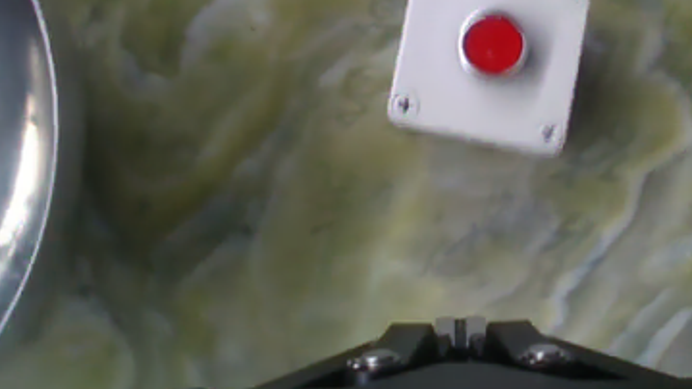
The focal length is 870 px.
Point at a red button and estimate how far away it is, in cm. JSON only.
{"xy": [494, 41], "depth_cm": 34.1}
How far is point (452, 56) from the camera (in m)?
0.353
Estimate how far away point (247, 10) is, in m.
0.431
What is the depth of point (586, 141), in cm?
43.8
